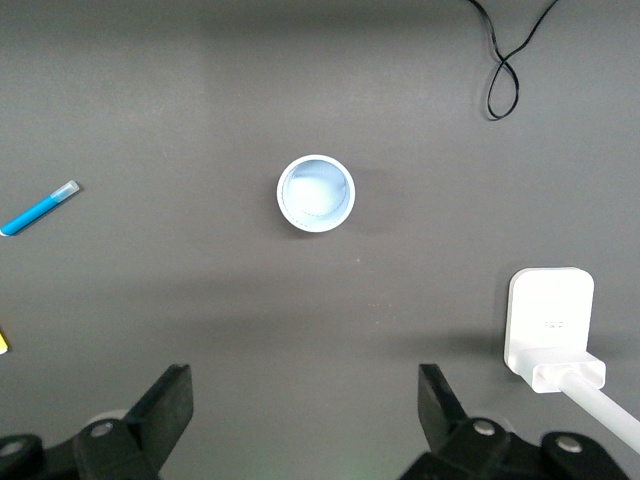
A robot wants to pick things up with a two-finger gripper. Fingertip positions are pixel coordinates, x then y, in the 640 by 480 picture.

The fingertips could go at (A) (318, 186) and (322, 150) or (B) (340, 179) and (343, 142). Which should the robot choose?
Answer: A

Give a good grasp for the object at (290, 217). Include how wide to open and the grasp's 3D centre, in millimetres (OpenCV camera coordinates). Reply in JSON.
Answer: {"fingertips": [[272, 181], [318, 193]], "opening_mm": 58, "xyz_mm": [-34, -66, 476]}

